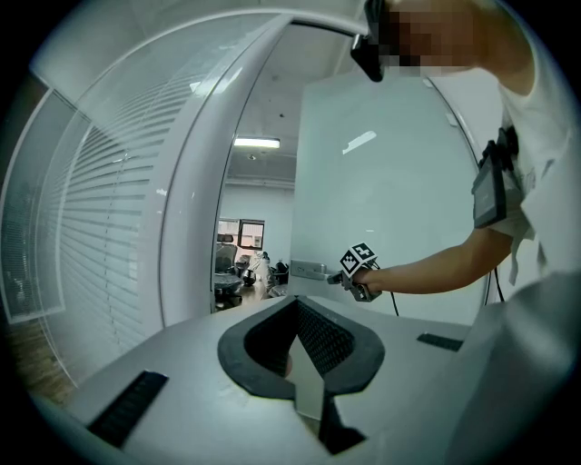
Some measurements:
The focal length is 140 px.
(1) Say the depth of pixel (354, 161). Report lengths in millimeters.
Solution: 543 mm
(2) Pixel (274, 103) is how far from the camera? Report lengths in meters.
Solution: 1.730 m
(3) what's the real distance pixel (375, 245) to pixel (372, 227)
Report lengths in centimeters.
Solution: 7.1 cm
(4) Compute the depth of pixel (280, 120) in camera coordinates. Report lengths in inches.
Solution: 80.4 in
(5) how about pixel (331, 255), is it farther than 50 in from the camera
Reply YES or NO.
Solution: NO
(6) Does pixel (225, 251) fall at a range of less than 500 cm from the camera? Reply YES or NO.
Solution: YES
